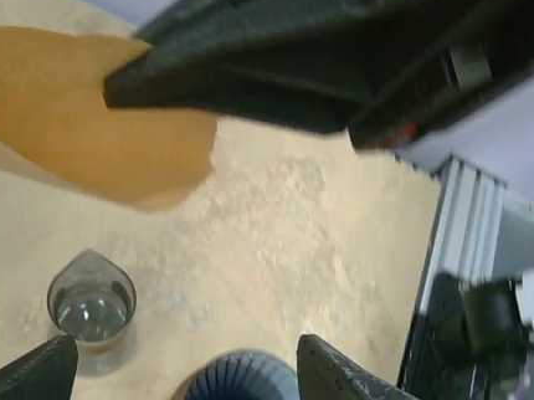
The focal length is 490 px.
Q: distance from fingertips to the brown coffee filter at 5,98?
A: 8.4 cm in a straight line.
